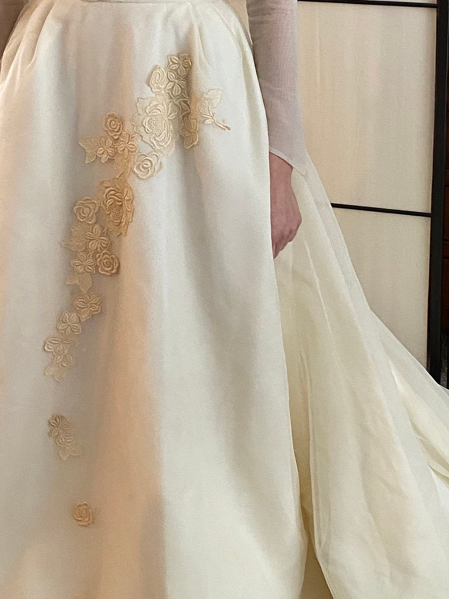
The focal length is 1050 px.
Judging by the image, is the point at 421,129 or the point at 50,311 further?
the point at 421,129

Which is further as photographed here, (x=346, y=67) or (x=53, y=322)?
(x=346, y=67)

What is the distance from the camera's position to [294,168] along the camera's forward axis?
1.46m

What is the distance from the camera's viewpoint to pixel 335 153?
2.04 metres

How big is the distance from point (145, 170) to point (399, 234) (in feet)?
2.81

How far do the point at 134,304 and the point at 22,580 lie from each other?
461 mm

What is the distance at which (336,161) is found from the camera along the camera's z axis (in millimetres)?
2047

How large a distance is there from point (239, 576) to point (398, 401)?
0.34 metres

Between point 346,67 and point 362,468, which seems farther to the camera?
point 346,67

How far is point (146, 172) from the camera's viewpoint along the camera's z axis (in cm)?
133

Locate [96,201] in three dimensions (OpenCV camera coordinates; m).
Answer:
(-0.17, -0.13, 1.39)

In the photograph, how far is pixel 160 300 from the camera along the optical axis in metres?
1.37

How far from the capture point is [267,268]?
1.39m

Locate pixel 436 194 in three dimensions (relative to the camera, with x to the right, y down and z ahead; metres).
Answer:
(0.41, -0.20, 1.99)

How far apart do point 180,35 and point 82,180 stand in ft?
0.76

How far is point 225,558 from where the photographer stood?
4.82ft

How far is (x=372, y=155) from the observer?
201cm

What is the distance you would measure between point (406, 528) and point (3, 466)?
1.87 feet

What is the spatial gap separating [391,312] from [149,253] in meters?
0.92

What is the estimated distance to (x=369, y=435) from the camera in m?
1.54

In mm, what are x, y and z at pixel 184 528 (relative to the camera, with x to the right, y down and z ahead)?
(-49, 297, 1427)
